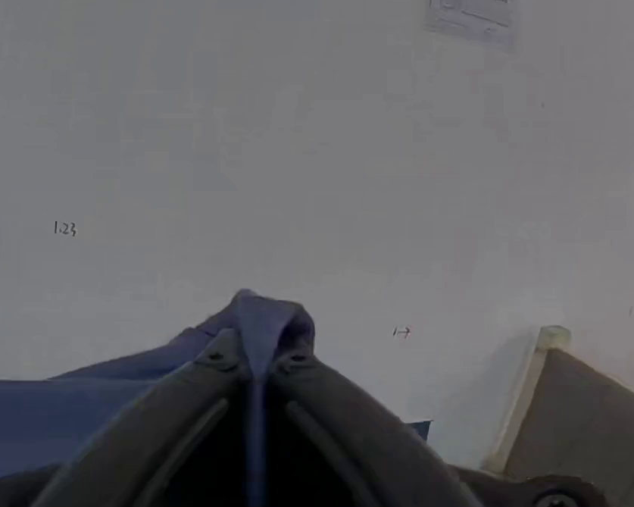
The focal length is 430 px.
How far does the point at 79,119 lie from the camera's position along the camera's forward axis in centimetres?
57.6

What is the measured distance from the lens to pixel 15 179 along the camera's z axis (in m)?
0.573

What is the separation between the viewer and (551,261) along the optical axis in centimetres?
88.4

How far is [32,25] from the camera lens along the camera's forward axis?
0.510 m

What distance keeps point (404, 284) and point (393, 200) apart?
0.160m

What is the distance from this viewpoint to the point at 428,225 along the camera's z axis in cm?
77.7

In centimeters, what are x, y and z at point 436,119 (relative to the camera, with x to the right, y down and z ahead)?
(22.0, -23.1, 73.1)

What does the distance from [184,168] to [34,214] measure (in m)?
0.265

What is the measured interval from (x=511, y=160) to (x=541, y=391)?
0.484 m

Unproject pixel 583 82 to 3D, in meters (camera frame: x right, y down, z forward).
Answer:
(0.617, -0.342, 0.806)

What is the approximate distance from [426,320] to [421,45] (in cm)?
51.0

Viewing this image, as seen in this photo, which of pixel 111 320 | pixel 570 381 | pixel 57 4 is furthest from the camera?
pixel 570 381

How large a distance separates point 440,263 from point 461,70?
360 mm

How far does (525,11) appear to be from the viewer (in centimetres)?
72.8

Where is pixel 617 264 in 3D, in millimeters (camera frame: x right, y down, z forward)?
(775, 76, 961)

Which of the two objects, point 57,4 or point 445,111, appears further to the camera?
point 445,111

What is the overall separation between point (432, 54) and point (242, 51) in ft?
1.127

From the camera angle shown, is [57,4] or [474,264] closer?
[57,4]

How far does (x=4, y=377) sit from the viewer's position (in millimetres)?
647

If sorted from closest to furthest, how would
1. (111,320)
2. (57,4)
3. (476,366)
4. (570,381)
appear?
(57,4) < (111,320) < (570,381) < (476,366)

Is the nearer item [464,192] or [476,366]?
[464,192]

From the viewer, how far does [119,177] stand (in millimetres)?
617

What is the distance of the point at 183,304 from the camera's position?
69.7 centimetres
